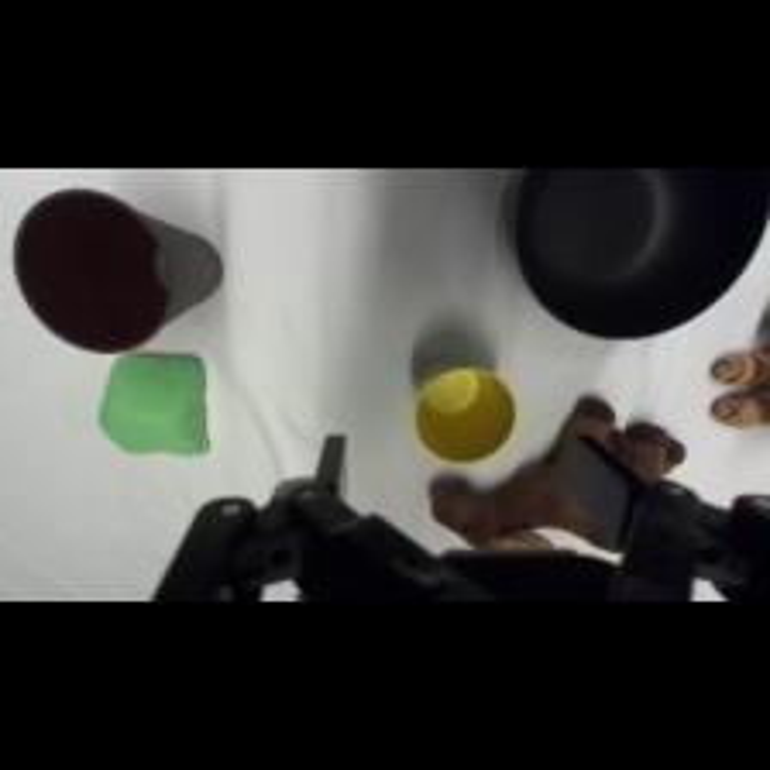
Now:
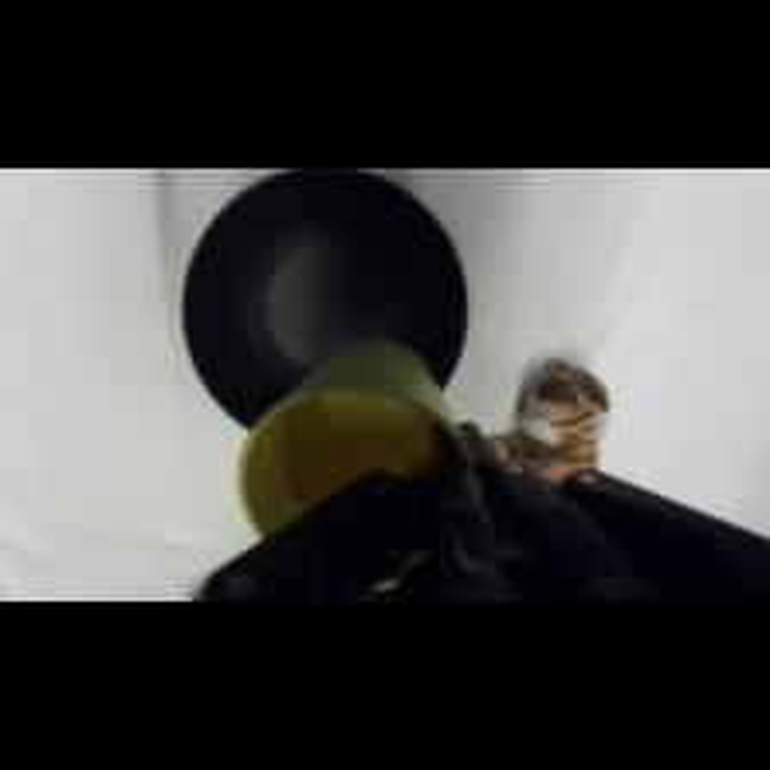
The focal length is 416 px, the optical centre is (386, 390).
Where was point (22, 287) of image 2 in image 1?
[345, 197]
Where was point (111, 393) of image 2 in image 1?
[396, 294]
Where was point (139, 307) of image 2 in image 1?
[433, 217]
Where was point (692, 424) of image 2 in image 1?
out of view
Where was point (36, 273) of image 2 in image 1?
[358, 185]
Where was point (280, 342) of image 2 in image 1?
[549, 251]
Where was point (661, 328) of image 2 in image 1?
out of view
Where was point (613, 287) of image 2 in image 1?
out of view
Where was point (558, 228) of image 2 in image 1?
out of view
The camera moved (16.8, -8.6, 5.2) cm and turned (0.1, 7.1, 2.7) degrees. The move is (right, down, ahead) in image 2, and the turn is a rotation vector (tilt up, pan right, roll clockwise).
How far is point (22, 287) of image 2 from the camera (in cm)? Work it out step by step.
Same point in image 1: (345, 197)
Lens distortion: small
Corrected for the turn = (345, 197) rotated by (-0.1, -7.1, -2.7) degrees = (283, 197)
Parallax in x = 283 - 22 = 261 px
Pixels from centre = 283 - 386 = -103 px
Depth = (focal length × move right - pixels from centre × move ahead) / parallax = (416 × 16.8 - (-103) × 5.2) / 261 = (6988.8 - (-535.6)) / 261 = 7524.4 / 261 = 28.8 cm
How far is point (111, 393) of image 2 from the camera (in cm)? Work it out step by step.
Same point in image 1: (396, 294)
Lens distortion: small
Corrected for the turn = (396, 294) rotated by (-0.1, -7.1, -2.7) degrees = (340, 295)
Parallax in x = 340 - 111 = 229 px
Pixels from centre = 340 - 386 = -46 px
Depth = (focal length × move right - pixels from centre × move ahead) / parallax = (416 × 16.8 - (-46) × 5.2) / 229 = (6988.8 - (-239.2)) / 229 = 7228 / 229 = 31.6 cm
